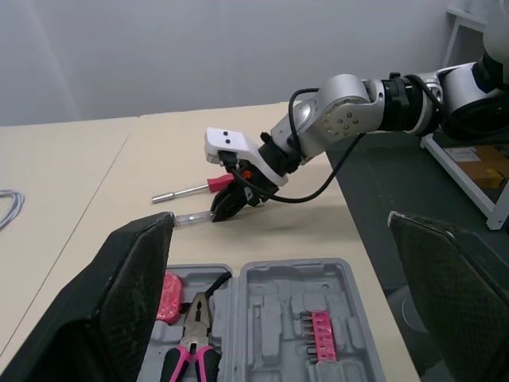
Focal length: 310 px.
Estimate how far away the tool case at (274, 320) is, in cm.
28.8
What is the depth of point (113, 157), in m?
0.581
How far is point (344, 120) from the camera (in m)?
0.339
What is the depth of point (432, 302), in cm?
7.9
